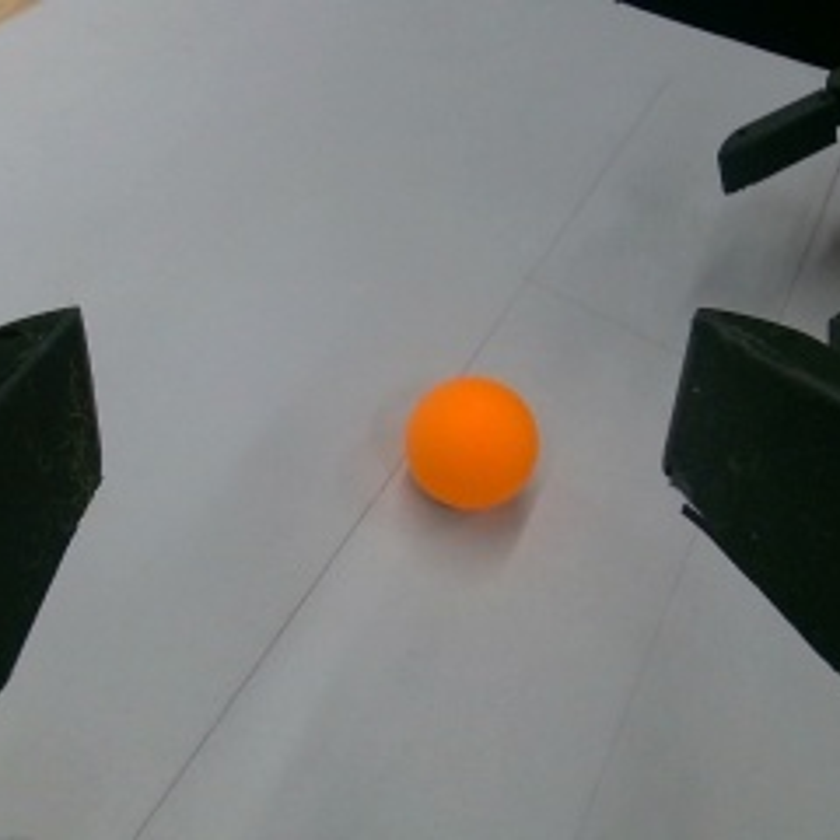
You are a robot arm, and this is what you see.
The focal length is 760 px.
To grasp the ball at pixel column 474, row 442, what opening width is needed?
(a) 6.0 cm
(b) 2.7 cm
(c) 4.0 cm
c
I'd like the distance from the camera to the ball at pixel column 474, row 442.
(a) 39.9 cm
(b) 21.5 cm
b
